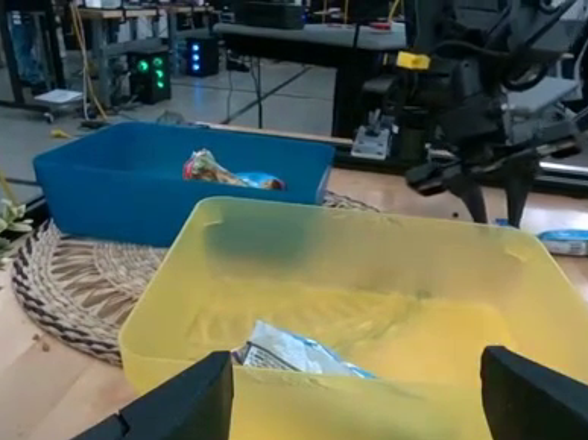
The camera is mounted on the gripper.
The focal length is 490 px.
the yellow tray located at 406,289 sideways correction (mm; use signs: + is right) = 72
the blue plastic tray located at 123,198 distance (gripper tips) (mm) = 373
depth at the yellow tray located at 406,289 (mm) = 415
